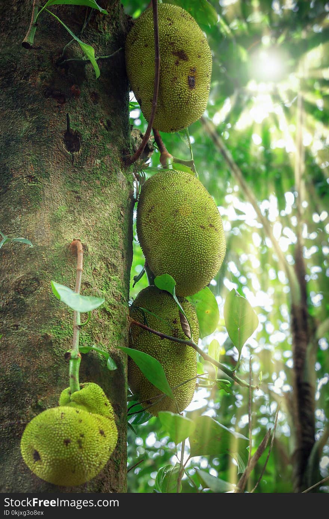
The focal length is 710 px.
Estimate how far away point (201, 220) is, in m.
1.851
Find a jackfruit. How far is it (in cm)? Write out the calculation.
Location: (173, 67)
Edges: (160, 3), (178, 130)
Apparent size = sqrt((178 - 160)**2 + (130 - 3)**2) = 128 px
Physical size ~ 34.0 cm
Distance from the camera = focal length * physical size / apparent size = 710 * 34.0 / 128 = 188.6 cm
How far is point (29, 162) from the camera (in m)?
1.634
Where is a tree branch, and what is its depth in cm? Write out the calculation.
Location: (254, 205)
Edges: (205, 118), (300, 298)
Apparent size = sqrt((300 - 205)**2 + (298 - 118)**2) = 204 px
Physical size ~ 117.1 cm
Distance from the camera = focal length * physical size / apparent size = 710 * 117.1 / 204 = 407.6 cm
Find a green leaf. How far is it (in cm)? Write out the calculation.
Location: (238, 319)
Edges: (234, 288), (236, 366)
Apparent size = sqrt((236 - 234)**2 + (366 - 288)**2) = 78 px
Physical size ~ 19.1 cm
Distance from the camera = focal length * physical size / apparent size = 710 * 19.1 / 78 = 173.9 cm
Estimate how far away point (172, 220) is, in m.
1.826
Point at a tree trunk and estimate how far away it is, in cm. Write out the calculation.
Location: (301, 382)
Edges: (299, 241), (303, 488)
Apparent size = sqrt((303 - 299)**2 + (488 - 241)**2) = 247 px
Physical size ~ 128.6 cm
Distance from the camera = focal length * physical size / apparent size = 710 * 128.6 / 247 = 369.7 cm
